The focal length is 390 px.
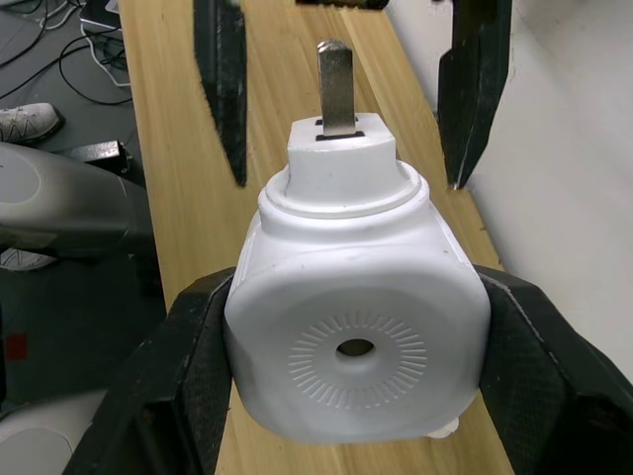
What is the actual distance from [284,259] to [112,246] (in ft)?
1.416

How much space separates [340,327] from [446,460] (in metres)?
0.233

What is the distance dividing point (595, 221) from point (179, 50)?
14.07 inches

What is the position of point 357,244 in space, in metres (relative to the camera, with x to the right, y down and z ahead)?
(0.008, 0.002, 0.074)

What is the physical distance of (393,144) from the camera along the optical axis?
0.258 feet

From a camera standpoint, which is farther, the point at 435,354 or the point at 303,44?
the point at 303,44

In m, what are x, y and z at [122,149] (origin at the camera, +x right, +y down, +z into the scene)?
(-0.457, -0.202, 0.903)

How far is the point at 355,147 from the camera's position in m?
0.075

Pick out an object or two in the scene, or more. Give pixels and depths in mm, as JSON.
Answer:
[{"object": "heater", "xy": [356, 328], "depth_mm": 77}]

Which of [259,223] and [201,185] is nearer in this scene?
[259,223]

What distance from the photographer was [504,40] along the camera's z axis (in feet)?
0.339

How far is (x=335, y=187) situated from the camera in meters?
0.077

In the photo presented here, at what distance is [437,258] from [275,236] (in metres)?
0.032

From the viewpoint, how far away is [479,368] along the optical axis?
84 mm

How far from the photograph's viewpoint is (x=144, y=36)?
360mm

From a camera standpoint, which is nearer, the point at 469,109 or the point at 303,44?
the point at 469,109

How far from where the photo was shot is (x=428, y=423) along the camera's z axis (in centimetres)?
8.9

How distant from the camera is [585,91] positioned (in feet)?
0.666
